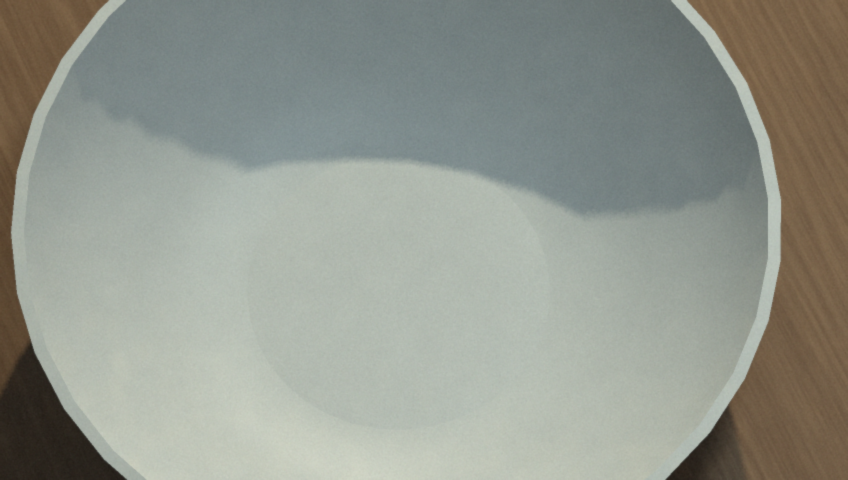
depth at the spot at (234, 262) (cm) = 95.9
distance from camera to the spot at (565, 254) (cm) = 95.9
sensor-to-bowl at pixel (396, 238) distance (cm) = 96.2
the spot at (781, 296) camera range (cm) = 95.9
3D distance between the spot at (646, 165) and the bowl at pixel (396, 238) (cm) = 6.5
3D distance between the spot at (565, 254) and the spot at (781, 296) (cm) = 5.5
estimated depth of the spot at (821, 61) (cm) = 98.7
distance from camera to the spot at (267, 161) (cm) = 97.0
